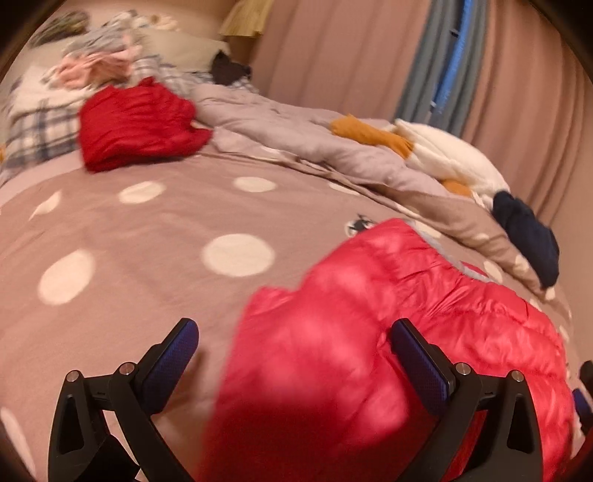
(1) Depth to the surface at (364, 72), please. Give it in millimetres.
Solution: It's roughly 972 millimetres from the lens.
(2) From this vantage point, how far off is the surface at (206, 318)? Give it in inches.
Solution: Somewhere near 6.4 inches.
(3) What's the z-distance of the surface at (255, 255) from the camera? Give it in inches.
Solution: It's roughly 9.2 inches from the lens.
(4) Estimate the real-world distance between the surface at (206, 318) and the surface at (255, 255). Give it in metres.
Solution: Looks like 0.091 metres.
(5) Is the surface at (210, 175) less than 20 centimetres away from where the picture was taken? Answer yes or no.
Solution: no
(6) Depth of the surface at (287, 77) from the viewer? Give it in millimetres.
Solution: Its depth is about 1141 millimetres.
